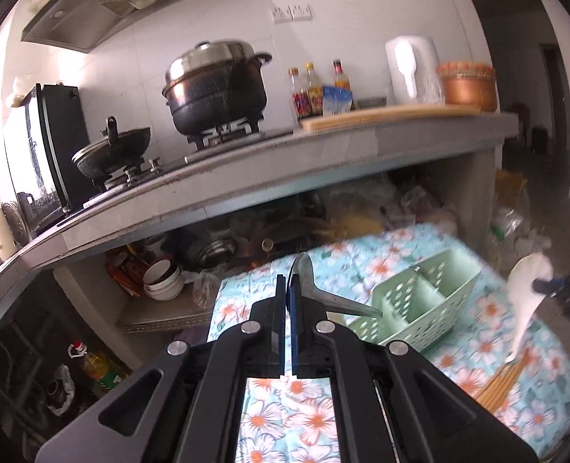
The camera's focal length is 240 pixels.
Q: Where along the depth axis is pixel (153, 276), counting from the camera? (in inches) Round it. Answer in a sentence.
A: Along the camera's viewing axis, pixel (153, 276) is 29 in out.
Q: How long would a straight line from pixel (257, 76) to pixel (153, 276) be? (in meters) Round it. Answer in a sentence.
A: The actual distance between pixel (257, 76) and pixel (153, 276) is close to 0.72 m.
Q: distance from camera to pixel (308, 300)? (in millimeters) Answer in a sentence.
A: The distance between the lens and pixel (308, 300) is 100 mm.
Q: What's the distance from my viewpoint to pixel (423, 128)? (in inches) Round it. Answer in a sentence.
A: Pixel (423, 128) appears at a camera distance of 16 in.
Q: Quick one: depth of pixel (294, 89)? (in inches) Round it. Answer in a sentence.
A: The depth of pixel (294, 89) is 32 in.
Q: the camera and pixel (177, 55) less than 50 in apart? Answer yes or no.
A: yes
